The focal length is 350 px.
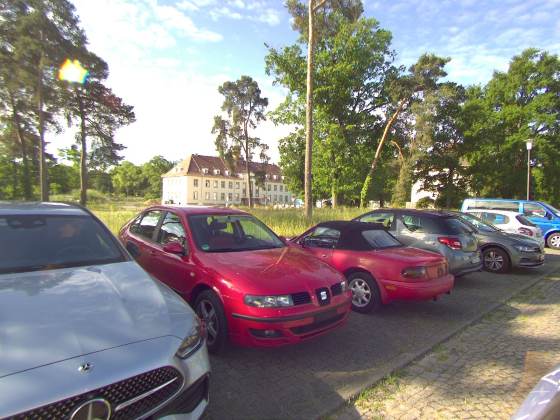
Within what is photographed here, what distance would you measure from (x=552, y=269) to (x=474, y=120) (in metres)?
48.6

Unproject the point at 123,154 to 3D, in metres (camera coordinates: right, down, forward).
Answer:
(-19.66, -6.67, 43.31)

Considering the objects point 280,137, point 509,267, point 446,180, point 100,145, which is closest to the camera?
point 509,267

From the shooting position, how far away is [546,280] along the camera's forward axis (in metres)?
7.84

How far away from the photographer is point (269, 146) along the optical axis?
57.3 meters

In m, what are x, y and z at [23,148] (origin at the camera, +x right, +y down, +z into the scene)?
(-30.74, -7.11, 40.97)

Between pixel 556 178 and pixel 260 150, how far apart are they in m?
45.1

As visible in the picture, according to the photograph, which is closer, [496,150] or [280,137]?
[496,150]

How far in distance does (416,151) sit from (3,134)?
52420mm

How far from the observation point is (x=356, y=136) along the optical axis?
4785cm

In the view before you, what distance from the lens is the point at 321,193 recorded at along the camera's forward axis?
238 ft

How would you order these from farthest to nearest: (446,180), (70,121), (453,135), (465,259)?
1. (453,135)
2. (446,180)
3. (70,121)
4. (465,259)

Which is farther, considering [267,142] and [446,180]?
[267,142]

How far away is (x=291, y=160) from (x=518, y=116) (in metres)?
40.4

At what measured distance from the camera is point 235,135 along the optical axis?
190 feet

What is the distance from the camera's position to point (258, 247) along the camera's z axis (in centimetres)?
416

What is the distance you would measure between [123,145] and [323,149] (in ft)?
86.5

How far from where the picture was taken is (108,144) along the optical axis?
44123 mm

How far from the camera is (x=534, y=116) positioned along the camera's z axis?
57.3 meters

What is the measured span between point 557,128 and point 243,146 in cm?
5344

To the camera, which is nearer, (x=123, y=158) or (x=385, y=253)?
(x=385, y=253)

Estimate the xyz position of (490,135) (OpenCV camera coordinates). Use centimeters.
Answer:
(2923, -1001, 4871)

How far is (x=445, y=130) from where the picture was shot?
53.2m
